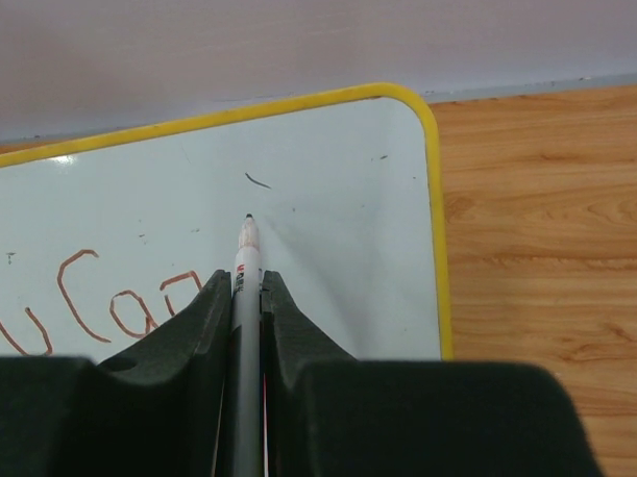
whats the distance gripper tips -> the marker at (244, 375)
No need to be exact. 5 centimeters, roughly.
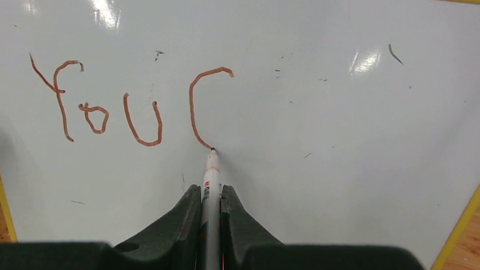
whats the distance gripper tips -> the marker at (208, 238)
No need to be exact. 4 centimeters, roughly.
